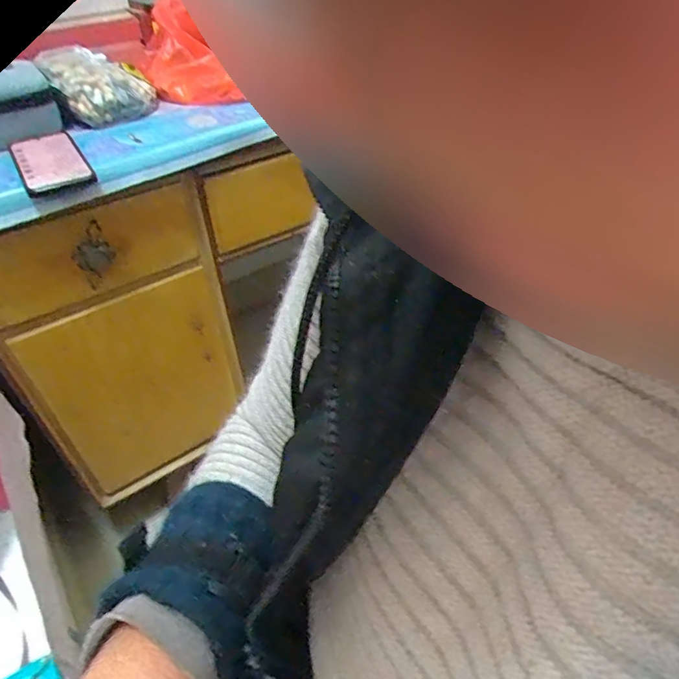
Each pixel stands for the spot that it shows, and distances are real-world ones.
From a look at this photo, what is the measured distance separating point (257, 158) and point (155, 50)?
0.27 meters

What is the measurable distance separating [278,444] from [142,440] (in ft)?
2.43

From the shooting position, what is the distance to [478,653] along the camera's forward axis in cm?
14.6

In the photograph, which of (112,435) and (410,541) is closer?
(410,541)

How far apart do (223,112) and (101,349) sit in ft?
1.39

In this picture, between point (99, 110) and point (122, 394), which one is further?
point (122, 394)

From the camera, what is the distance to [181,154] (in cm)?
69.3

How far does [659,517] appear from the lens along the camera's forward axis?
0.10 metres

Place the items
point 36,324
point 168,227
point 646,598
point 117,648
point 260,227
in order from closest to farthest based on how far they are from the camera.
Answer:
point 646,598
point 117,648
point 36,324
point 168,227
point 260,227

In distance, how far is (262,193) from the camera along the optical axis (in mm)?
832

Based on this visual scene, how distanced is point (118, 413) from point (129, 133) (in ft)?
1.61

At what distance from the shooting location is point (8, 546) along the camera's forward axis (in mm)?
443

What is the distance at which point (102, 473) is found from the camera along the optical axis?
37.29 inches

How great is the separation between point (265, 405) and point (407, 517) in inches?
6.58

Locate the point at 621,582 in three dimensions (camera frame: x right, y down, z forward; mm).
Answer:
(61, 52, 107)

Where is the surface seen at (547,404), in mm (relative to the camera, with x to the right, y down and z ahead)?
(58, 18, 138)

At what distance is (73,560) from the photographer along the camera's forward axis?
937 mm

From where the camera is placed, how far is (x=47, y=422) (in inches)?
32.16

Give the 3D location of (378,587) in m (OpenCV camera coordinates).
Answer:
(0.014, 0.093, 0.186)

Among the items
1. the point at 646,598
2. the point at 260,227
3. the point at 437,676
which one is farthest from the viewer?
the point at 260,227

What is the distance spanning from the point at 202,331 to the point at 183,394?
0.464 feet

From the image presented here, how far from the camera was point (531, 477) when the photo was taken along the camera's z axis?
0.470ft

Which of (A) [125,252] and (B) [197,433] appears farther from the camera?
(B) [197,433]
